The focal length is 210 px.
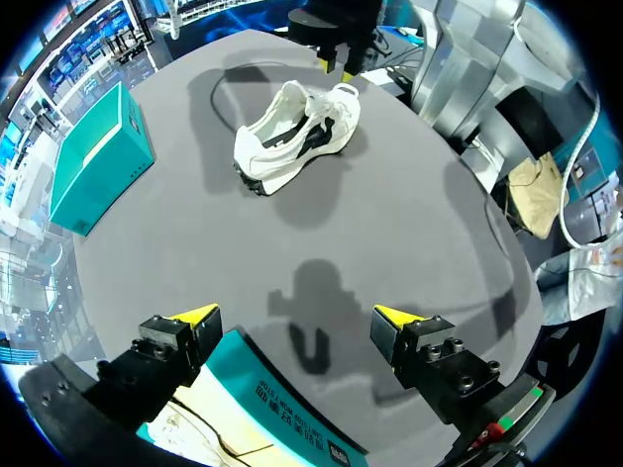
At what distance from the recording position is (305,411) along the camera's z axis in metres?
0.244

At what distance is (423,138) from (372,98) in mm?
164

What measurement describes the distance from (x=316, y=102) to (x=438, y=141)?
0.327 m

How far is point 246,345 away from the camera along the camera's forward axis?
273mm

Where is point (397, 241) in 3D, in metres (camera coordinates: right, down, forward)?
(0.149, 0.014, 0.341)

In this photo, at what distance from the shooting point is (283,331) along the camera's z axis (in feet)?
0.962

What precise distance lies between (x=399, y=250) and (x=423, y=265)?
0.180 ft

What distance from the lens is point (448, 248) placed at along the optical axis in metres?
0.341

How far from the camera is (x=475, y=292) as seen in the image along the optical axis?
1.047ft

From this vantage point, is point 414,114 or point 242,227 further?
point 414,114

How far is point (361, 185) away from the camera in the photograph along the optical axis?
0.367 metres

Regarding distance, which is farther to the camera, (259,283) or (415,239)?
(415,239)

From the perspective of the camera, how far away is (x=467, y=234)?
0.352 meters

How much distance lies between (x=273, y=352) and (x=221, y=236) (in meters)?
0.207

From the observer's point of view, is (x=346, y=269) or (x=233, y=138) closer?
(x=346, y=269)

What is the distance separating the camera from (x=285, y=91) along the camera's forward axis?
271mm

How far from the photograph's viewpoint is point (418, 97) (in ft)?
2.163

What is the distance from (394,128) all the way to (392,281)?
341mm

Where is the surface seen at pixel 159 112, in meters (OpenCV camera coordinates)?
(-0.443, -0.359, 0.418)

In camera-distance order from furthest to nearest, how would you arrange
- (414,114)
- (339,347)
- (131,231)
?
(414,114)
(131,231)
(339,347)

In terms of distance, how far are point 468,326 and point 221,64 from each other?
99.2 cm

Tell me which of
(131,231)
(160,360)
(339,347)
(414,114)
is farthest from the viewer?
(414,114)

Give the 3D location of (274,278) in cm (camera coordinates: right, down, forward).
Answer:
(-5.6, 7.0, 31.6)
